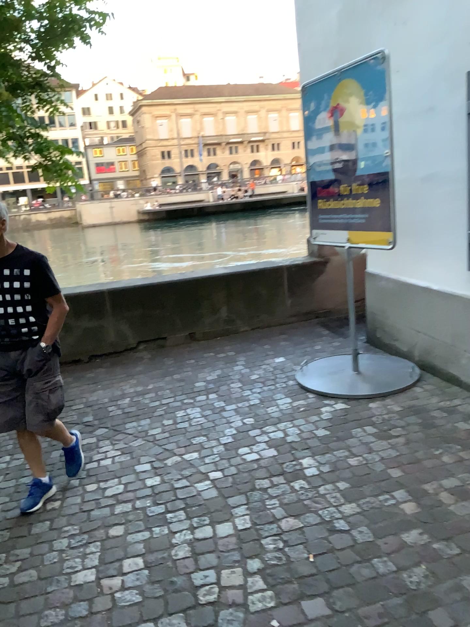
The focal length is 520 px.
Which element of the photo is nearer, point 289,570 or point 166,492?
point 289,570

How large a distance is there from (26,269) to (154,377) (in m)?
2.27

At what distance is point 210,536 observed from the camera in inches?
91.8

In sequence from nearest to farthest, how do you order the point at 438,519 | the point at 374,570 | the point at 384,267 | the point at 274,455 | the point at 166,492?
the point at 374,570 < the point at 438,519 < the point at 166,492 < the point at 274,455 < the point at 384,267

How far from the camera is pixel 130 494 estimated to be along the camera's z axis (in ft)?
9.09

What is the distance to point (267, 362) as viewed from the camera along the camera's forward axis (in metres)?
4.69

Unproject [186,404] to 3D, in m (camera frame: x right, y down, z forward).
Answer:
(-0.37, 0.74, 3.99)

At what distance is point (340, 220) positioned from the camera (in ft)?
13.1

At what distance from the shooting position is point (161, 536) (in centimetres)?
237

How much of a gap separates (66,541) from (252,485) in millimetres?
937

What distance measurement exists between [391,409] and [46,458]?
2.26 meters

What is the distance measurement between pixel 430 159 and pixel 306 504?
255 cm

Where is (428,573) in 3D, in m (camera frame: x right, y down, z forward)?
(0.73, 1.00, 1.97)

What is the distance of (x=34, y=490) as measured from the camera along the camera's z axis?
2.78m

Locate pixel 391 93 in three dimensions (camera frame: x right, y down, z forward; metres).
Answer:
(1.20, -1.63, 3.98)

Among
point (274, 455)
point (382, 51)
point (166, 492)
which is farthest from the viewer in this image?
point (382, 51)

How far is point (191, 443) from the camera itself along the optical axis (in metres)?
3.32

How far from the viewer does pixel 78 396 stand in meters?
4.41

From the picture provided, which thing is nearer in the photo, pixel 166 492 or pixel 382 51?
pixel 166 492

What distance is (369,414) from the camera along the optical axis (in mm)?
3418

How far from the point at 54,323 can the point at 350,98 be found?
251 cm

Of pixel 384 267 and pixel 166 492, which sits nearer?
pixel 166 492

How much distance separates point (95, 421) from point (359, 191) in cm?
254
